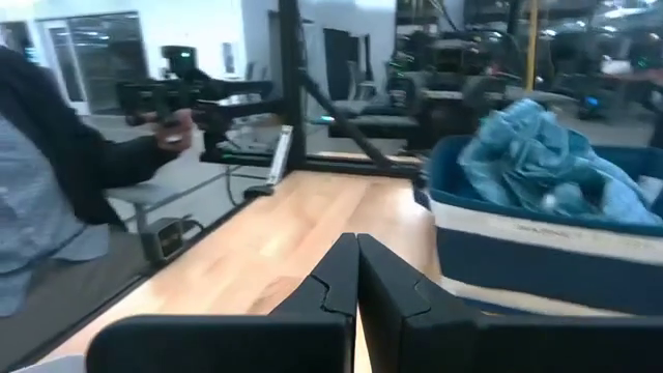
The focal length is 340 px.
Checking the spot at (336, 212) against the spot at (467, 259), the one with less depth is the spot at (467, 259).
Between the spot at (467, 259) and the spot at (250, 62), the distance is 4.321 m.
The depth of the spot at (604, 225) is 0.262 m.
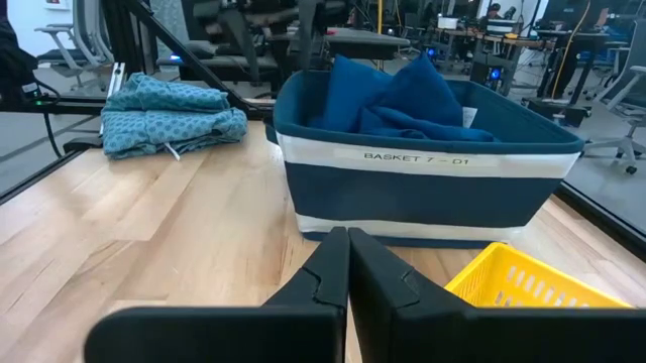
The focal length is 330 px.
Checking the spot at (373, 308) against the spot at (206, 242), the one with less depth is the spot at (373, 308).
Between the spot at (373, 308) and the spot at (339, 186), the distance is 0.221 m.
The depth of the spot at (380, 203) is 0.310 m.
